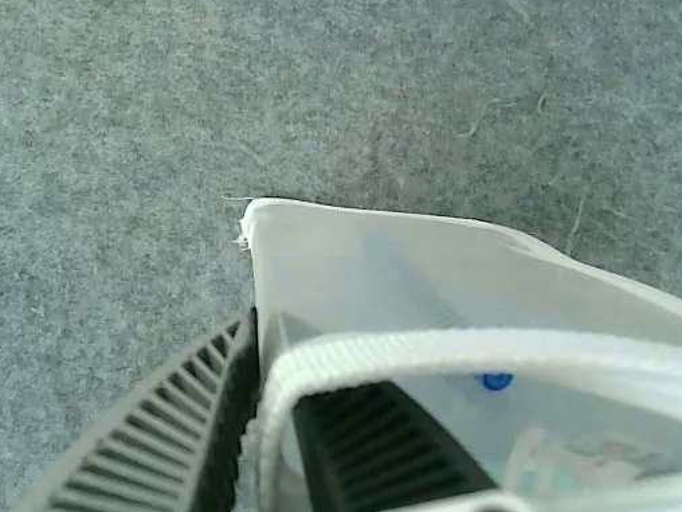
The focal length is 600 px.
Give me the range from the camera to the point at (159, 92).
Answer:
12.5 inches
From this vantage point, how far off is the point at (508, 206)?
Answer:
12.7 inches
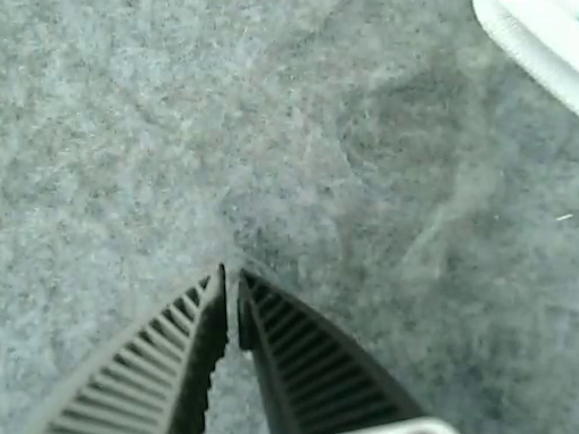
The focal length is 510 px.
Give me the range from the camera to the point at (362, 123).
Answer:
6.0 inches
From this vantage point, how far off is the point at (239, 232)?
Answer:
5.9 inches
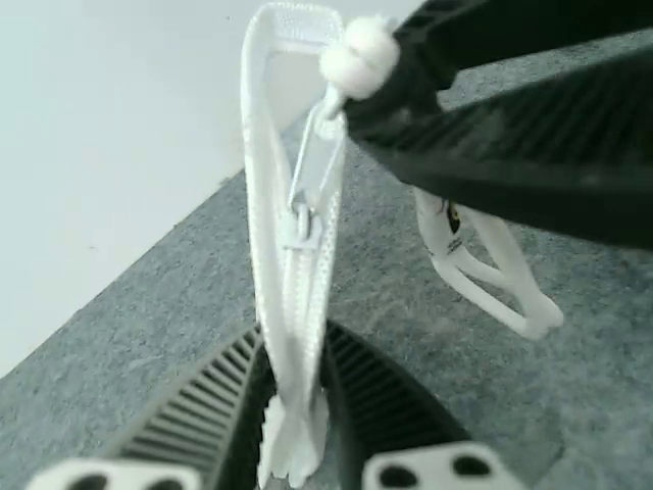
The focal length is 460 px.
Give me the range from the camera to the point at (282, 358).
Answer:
4.4 inches
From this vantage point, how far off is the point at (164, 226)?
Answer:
18.0 inches
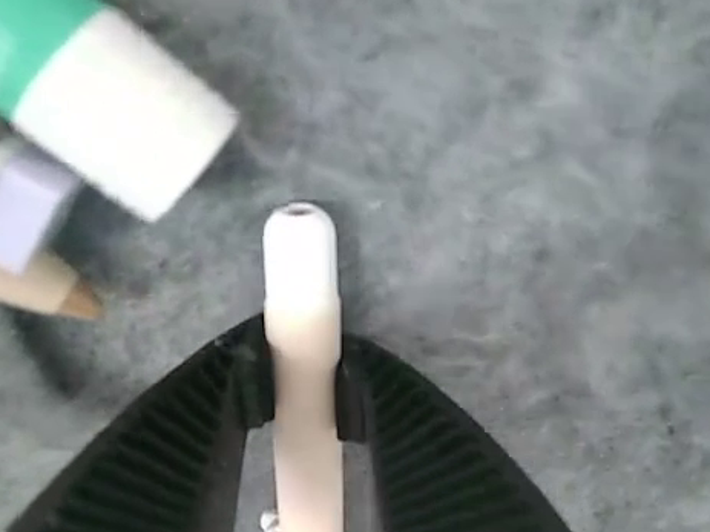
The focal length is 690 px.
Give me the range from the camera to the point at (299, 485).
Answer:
5.0 inches
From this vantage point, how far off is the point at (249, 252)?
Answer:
4.5 inches
